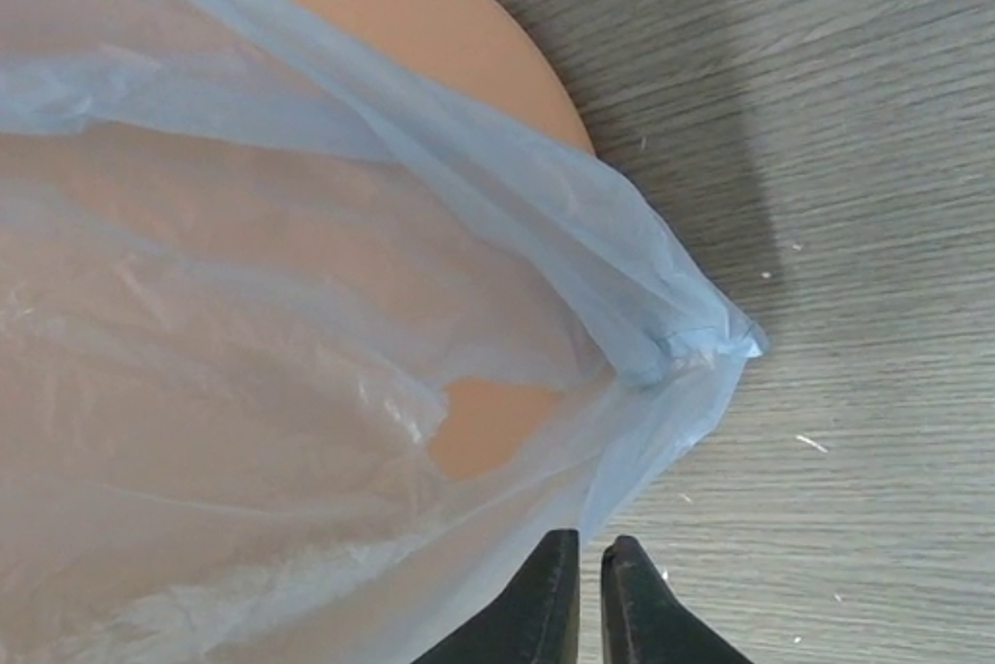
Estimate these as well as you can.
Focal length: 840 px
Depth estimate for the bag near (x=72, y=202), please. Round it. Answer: 4in
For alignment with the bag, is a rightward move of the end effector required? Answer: no
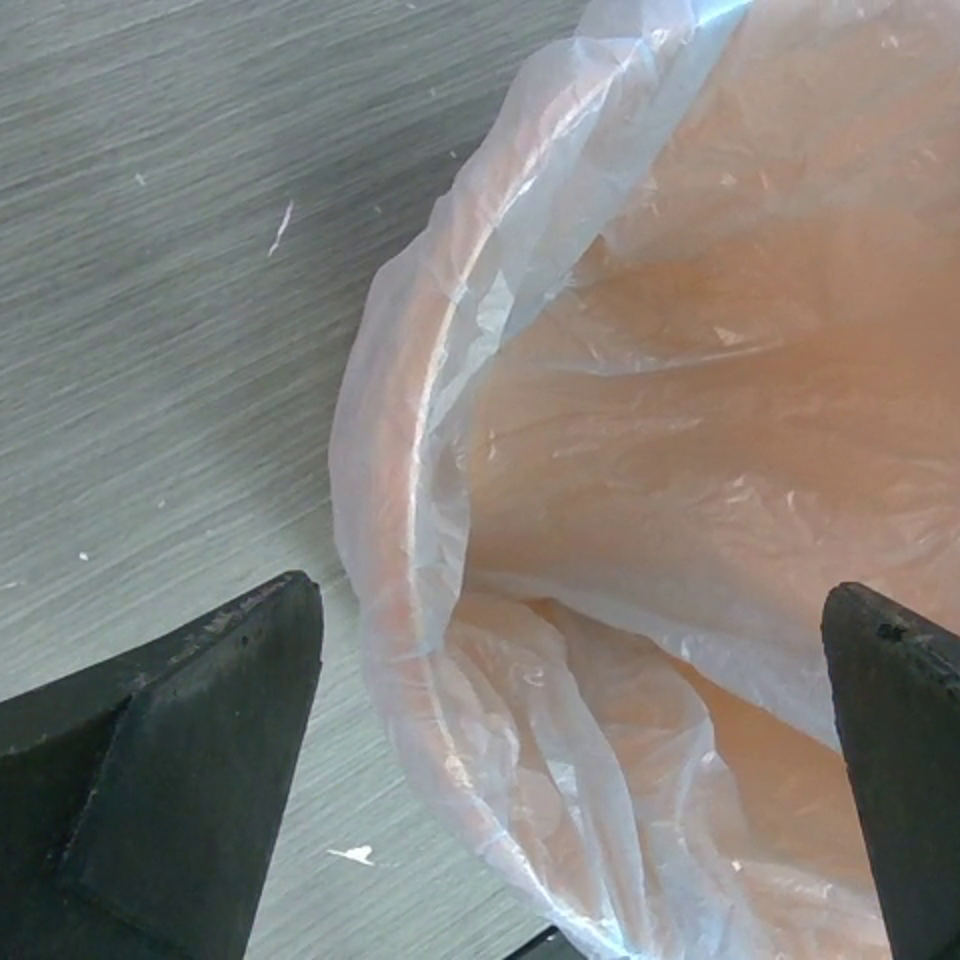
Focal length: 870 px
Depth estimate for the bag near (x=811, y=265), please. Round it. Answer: 13in
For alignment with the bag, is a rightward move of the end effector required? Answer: yes
